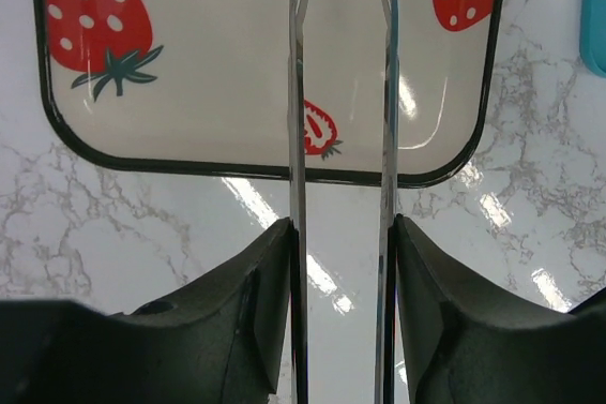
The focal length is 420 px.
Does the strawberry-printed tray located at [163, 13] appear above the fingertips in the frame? yes
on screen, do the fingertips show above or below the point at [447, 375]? above
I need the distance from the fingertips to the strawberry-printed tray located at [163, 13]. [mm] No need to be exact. approx. 188 millimetres
